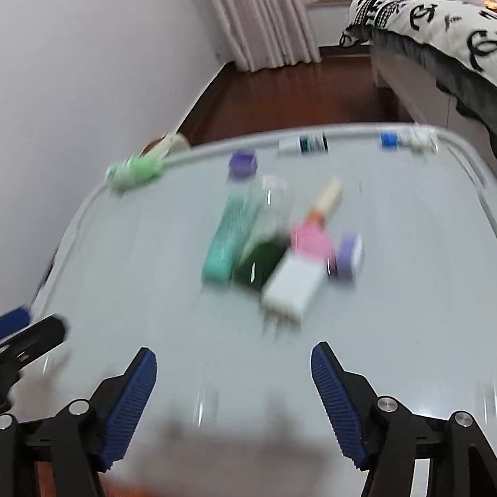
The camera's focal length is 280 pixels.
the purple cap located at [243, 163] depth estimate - 0.330 m.
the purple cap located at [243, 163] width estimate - 0.036 m.
